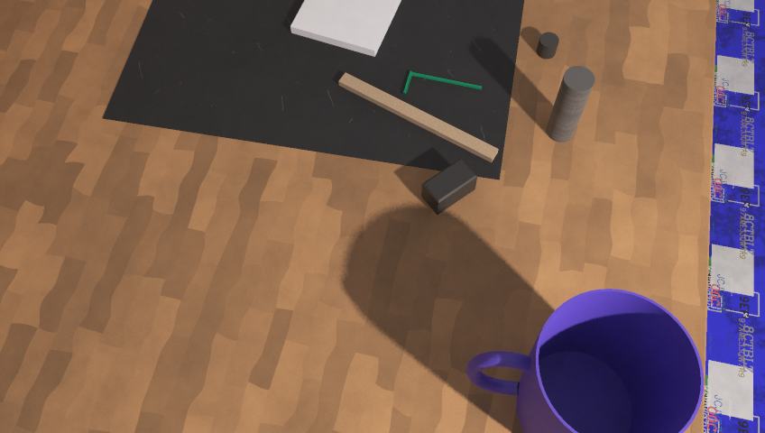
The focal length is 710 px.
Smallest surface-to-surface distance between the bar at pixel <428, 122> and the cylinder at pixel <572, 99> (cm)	4.9
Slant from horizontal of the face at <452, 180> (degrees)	0
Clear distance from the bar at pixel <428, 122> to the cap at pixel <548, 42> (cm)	11.4
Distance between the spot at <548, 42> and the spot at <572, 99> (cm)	10.7
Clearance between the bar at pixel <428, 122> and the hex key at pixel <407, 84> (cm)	1.0
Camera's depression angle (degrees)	64
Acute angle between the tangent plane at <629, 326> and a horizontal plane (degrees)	88
